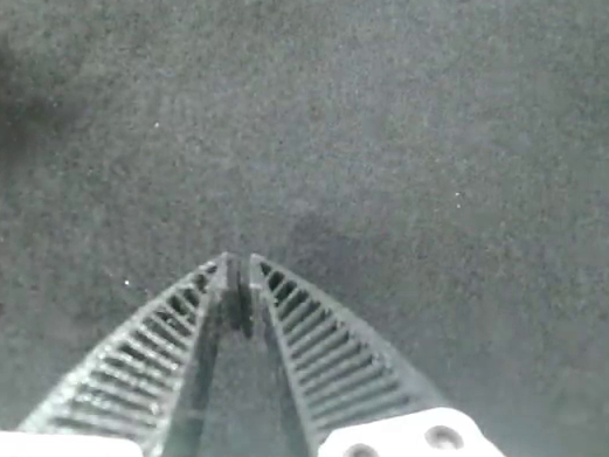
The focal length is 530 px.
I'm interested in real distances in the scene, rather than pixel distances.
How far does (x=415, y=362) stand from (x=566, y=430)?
44 mm

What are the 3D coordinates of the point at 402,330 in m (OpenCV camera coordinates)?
(0.027, 0.027, 0.147)

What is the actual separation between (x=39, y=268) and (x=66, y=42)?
6.3 cm

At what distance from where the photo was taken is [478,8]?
0.510 feet

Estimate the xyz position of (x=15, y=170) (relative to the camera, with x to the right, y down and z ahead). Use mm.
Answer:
(-78, -16, 141)

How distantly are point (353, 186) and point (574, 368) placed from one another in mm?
78

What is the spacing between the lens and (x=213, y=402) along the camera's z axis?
14.0 cm

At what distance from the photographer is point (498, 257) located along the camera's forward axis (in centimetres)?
15.1

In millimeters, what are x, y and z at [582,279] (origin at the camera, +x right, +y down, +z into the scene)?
(77, 14, 152)

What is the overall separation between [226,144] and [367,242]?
4.8 cm

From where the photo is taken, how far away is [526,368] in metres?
0.15

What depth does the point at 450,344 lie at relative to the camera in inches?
5.82

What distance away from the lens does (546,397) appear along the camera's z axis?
149 mm

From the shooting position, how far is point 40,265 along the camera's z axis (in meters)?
0.14

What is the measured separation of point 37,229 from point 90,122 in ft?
0.11

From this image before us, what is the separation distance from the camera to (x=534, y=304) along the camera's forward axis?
15.1cm

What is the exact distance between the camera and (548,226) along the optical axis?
15.3 centimetres

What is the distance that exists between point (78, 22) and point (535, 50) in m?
0.13
